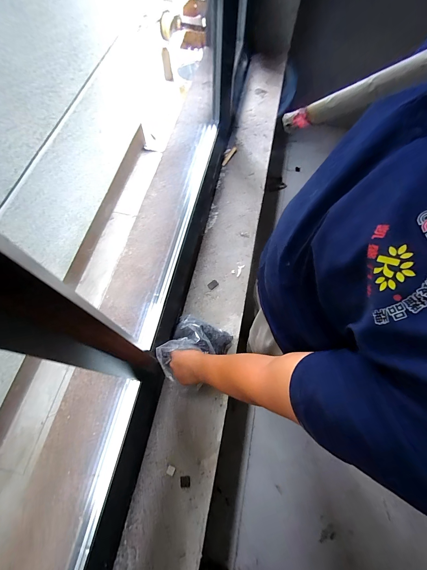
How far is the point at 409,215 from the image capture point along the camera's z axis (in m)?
0.171

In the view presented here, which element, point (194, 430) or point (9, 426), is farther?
point (9, 426)

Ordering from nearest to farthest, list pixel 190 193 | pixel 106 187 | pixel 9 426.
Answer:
pixel 190 193
pixel 9 426
pixel 106 187

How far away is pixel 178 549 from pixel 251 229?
901mm

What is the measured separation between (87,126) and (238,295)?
51.85 inches

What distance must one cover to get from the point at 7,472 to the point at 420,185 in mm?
1829

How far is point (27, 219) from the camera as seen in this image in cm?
117.0

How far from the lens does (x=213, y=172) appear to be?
100.4cm

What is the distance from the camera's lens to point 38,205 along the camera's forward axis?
1227mm

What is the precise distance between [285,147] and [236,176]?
3.672 ft

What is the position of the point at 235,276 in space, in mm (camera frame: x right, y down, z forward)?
(74, -28, 869)

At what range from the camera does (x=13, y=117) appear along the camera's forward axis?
3.394 feet

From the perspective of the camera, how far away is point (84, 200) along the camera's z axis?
1.558 meters

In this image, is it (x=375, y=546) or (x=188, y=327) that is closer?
(x=188, y=327)

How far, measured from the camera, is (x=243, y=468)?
3.848 ft

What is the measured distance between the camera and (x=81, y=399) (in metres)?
0.715

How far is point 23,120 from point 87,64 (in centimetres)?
52.2

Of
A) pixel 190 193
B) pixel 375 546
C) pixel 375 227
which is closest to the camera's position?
pixel 375 227

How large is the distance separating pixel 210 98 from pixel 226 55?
28.4 cm

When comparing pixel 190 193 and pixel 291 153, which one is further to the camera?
pixel 291 153

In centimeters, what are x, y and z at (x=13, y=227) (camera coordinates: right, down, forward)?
(-85.9, -24.7, 111.3)

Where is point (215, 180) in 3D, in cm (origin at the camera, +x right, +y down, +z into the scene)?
(0.7, -40.3, 100.6)

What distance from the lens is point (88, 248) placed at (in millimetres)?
1701
